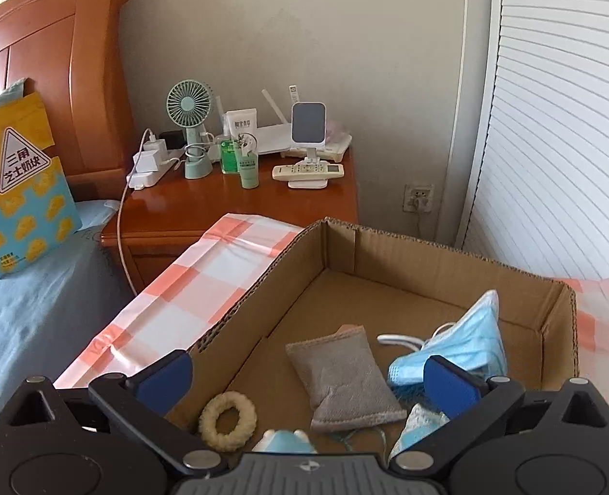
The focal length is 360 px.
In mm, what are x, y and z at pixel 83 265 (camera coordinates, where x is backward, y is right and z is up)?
(-594, -420, -27)

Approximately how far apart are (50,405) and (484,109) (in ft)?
3.09

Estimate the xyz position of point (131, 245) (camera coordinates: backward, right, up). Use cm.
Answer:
(-60.8, -31.6, 0.7)

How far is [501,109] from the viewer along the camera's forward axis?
685 mm

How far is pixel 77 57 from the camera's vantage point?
0.61 m

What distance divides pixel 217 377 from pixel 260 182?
507 millimetres

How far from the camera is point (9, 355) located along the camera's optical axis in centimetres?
41.3

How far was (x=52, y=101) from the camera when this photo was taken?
65.4cm

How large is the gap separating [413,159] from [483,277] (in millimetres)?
692

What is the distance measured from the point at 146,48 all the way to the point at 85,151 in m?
0.31

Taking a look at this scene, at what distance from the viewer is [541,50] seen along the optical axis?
0.48m

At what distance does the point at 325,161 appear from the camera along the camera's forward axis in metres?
0.76

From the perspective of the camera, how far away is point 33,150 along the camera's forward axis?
520 millimetres

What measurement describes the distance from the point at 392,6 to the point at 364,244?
67.7 centimetres

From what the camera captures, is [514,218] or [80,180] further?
[80,180]

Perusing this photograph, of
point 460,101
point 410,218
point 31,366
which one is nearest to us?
point 31,366

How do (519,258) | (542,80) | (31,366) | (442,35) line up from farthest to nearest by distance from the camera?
1. (442,35)
2. (519,258)
3. (542,80)
4. (31,366)

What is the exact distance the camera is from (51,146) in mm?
548

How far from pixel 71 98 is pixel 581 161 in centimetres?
99.7

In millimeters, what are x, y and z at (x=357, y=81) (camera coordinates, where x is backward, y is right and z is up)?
(-816, 128, 408)

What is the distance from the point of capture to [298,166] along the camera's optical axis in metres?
0.69

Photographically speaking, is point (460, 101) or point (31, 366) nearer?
point (31, 366)

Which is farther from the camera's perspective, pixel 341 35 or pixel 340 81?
pixel 340 81
